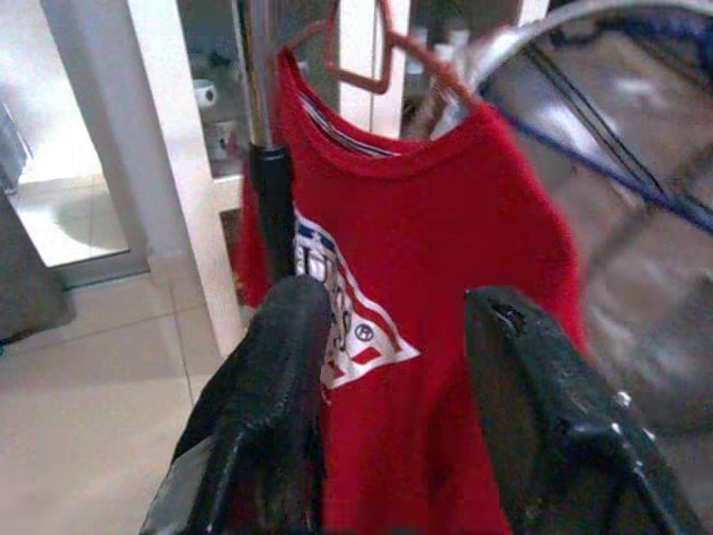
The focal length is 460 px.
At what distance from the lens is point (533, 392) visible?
0.065 m

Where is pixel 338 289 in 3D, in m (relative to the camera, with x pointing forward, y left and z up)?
(0.359, 0.017, -0.017)

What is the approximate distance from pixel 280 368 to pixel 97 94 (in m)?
1.096

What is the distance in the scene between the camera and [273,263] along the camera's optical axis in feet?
1.199

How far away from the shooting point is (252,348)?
7.1 cm

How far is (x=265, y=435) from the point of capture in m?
0.060

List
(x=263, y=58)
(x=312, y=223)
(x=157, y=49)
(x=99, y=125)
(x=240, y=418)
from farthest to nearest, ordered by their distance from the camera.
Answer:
(x=99, y=125), (x=157, y=49), (x=312, y=223), (x=263, y=58), (x=240, y=418)

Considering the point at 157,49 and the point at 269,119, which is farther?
the point at 157,49

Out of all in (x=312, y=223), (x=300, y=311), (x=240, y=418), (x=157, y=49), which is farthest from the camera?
(x=157, y=49)

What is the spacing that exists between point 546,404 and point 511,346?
0.012m

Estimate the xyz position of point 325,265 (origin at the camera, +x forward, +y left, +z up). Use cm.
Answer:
(36.0, 2.7, 0.1)

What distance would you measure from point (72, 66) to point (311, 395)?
1.135 meters

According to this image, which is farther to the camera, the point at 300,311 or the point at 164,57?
the point at 164,57

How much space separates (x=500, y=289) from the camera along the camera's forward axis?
3.65 inches

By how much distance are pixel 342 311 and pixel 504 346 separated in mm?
292

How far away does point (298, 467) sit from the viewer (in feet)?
0.215

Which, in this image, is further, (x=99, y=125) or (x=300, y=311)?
(x=99, y=125)

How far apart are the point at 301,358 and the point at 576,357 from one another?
0.043 meters

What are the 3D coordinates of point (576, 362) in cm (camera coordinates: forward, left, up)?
(6.8, -3.2, -1.4)

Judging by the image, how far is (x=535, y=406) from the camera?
0.209ft

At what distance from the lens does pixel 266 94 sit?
0.277m

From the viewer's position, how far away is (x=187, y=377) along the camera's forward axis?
106.9 cm

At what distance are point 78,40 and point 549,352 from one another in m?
1.119
